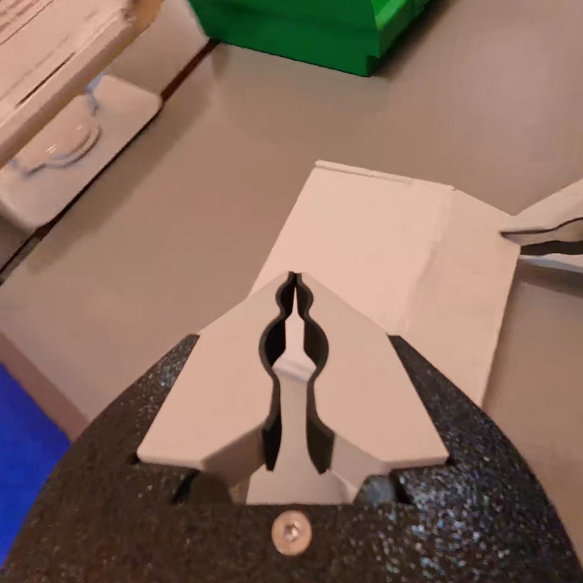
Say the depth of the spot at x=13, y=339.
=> 0.330m
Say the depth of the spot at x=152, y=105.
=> 0.434m
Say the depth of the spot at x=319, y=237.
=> 0.228m
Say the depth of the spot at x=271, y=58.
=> 0.421m
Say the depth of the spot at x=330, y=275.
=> 0.214m
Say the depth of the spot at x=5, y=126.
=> 0.286m
